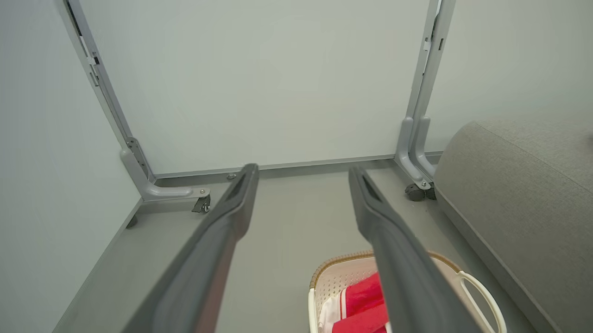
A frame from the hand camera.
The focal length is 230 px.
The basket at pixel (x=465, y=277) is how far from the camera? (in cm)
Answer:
39.8 cm
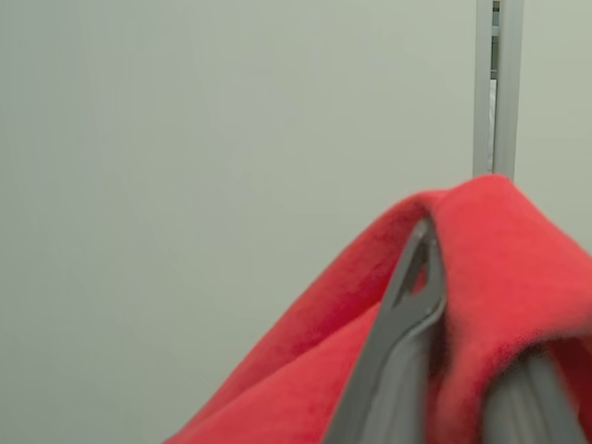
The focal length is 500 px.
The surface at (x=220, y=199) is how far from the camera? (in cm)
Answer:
73.0 cm
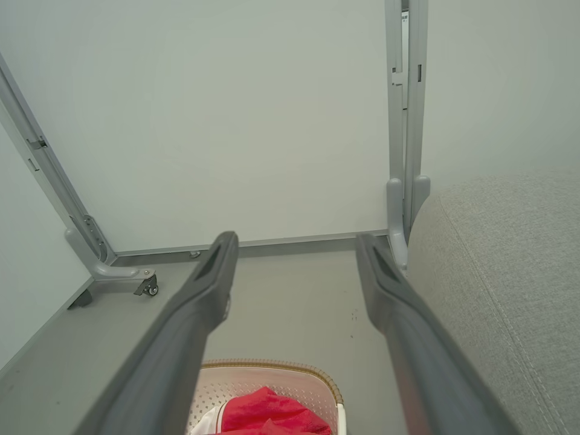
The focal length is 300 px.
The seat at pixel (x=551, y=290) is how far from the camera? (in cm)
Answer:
27.3 cm
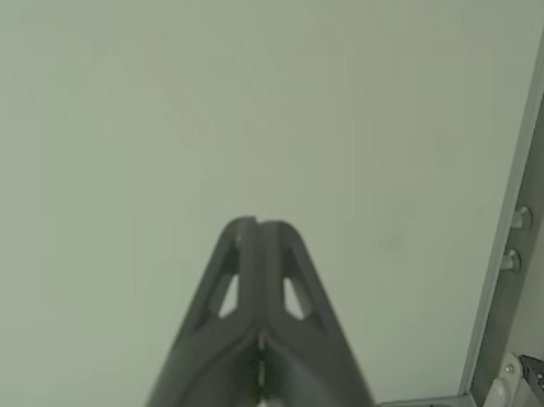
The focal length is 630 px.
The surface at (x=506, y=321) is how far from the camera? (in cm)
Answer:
109.0 cm
